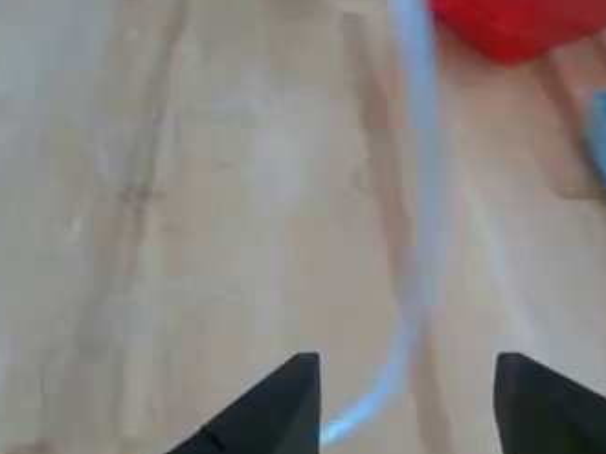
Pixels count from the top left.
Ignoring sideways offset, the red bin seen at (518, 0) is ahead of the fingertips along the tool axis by 23.3 cm.
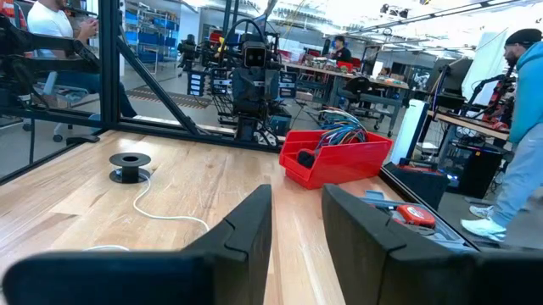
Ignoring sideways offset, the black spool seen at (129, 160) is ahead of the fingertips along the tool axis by 34.6 cm.
